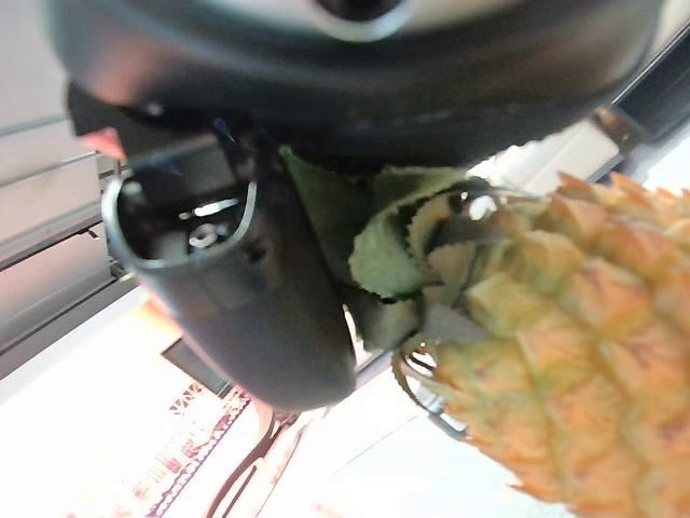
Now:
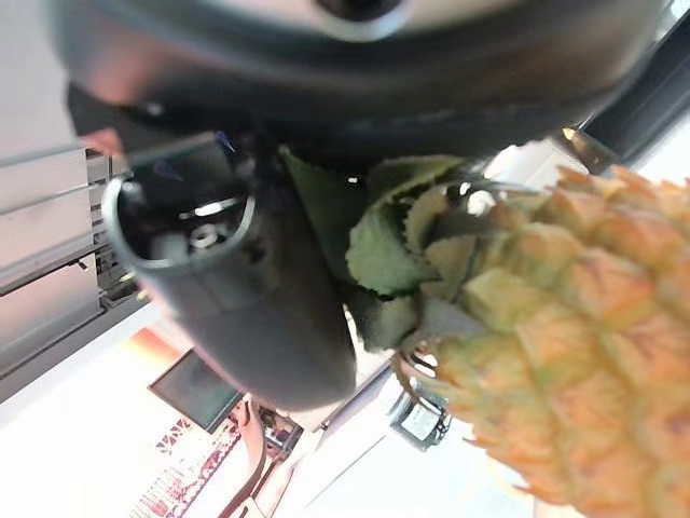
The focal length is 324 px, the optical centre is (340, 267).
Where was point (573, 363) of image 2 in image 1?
moved
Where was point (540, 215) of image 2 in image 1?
moved
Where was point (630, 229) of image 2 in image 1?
moved
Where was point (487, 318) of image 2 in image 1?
moved
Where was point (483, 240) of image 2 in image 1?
moved
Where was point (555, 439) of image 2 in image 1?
moved
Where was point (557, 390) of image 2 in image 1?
moved
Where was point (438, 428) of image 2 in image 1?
hidden
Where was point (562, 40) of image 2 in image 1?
on the gripper
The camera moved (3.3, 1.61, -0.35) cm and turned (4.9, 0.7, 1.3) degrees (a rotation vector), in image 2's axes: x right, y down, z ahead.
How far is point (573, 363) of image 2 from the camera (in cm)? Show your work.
Same point in image 1: it moved, so can't triangulate
Estimated depth ≈ 6.0 cm
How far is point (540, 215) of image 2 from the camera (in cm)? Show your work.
Same point in image 1: it moved, so can't triangulate
Estimated depth ≈ 7.3 cm
